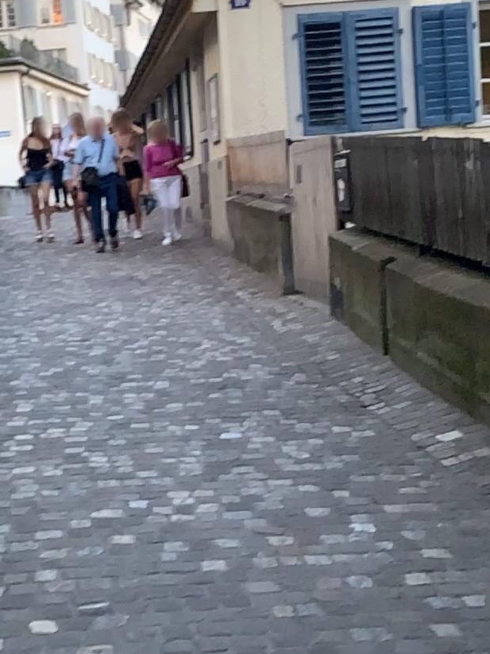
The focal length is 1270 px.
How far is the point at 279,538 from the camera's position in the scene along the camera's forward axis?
14.1 feet

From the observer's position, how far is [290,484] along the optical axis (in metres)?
4.96

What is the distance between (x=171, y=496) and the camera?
4.83 metres

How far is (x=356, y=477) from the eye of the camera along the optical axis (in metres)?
5.03

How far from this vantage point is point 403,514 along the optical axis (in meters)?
4.56
